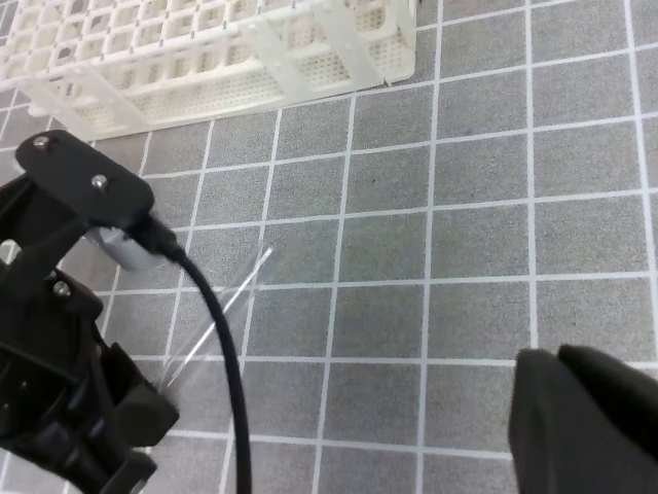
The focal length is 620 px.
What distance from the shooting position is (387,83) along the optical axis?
34.6 centimetres

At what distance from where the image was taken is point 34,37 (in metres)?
0.378

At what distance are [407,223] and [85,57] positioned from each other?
0.666 ft

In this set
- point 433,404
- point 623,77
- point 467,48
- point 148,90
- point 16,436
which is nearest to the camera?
point 16,436

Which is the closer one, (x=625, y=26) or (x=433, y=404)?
(x=433, y=404)

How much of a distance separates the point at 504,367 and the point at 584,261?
57mm

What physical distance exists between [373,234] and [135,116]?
0.179 metres

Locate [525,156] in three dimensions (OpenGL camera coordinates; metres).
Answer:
(0.099, 0.051, -0.298)

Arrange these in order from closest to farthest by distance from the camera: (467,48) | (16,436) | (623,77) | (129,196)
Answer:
(129,196)
(16,436)
(623,77)
(467,48)

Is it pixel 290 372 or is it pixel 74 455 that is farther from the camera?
pixel 290 372

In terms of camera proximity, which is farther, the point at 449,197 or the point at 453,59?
the point at 453,59

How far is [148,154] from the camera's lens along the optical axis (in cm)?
39.7

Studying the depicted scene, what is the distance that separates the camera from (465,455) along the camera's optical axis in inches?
10.24

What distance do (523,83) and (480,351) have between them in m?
0.137

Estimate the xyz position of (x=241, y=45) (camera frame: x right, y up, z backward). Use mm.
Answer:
(-41, 116, -335)

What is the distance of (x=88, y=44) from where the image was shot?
35.8cm

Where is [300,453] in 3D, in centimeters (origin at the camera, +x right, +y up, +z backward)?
(-0.8, -8.7, -28.7)

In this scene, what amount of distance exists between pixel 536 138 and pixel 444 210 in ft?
0.178

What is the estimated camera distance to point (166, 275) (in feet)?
1.169

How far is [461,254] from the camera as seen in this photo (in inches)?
11.55

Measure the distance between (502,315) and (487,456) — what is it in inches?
2.37

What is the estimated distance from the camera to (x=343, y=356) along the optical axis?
0.976ft

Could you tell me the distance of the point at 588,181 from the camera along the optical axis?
282 millimetres
